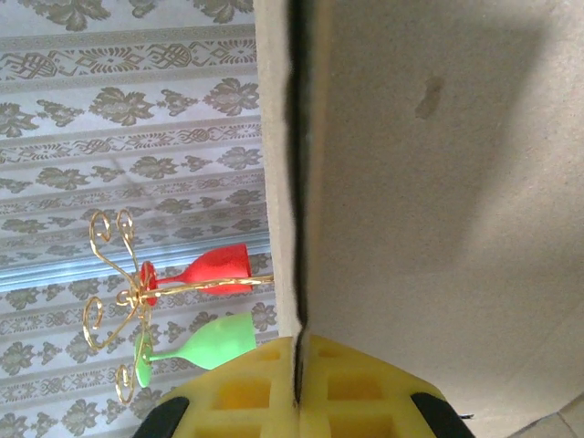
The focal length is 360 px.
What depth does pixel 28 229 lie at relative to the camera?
2.171ft

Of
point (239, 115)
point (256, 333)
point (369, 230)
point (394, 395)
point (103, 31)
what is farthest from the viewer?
point (256, 333)

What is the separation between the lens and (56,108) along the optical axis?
0.408 metres

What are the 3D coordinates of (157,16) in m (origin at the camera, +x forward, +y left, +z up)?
(0.330, 0.129, 0.189)

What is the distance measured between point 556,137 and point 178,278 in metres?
0.558

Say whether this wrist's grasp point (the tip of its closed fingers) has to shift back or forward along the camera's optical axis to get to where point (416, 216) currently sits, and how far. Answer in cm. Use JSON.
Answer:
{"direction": "forward", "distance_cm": 3.0}

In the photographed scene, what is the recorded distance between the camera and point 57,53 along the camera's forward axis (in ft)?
1.135

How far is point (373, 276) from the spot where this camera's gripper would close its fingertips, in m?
0.055

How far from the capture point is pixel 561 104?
0.102 m

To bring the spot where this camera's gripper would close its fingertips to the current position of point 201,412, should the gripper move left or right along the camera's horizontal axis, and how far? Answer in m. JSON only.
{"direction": "left", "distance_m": 0.017}

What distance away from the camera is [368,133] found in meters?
0.104

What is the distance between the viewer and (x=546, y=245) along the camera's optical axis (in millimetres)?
136

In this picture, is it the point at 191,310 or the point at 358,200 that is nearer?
the point at 358,200

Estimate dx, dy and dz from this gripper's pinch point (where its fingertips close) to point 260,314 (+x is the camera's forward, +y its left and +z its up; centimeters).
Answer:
(75.2, 8.2, -19.1)

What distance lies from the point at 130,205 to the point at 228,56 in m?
0.383

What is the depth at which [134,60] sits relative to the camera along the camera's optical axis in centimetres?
37.1

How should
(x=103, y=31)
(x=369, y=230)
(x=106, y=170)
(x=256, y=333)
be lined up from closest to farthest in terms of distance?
(x=369, y=230) < (x=103, y=31) < (x=106, y=170) < (x=256, y=333)

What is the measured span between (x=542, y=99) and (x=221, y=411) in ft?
0.375

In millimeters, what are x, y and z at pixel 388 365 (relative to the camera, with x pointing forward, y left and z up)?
(73, -19, -30)

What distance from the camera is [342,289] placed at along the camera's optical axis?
0.140m

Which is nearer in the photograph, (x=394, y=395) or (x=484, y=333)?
(x=394, y=395)

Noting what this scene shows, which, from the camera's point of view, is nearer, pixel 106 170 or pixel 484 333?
pixel 484 333

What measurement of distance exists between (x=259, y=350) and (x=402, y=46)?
82 mm

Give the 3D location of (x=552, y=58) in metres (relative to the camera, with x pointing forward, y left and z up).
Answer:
(0.093, -0.068, 0.042)

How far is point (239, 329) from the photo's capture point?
1.706 ft

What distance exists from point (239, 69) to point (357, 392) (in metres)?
0.400

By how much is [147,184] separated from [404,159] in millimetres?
567
